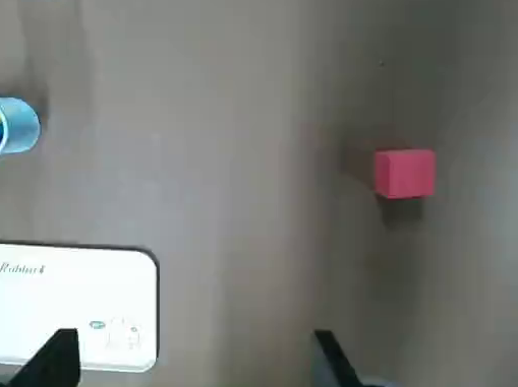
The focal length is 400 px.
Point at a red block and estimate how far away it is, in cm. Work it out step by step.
Location: (405, 173)
Opposite edges: (375, 174), (435, 174)
Apparent size = 435 - 375 = 60 px
Actual size ~ 8.0 cm
Depth = focal length * actual size / apparent size = 400 * 8.0 / 60 = 53.3 cm
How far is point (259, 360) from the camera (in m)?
0.68
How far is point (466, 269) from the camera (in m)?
0.63
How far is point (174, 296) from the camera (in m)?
0.66
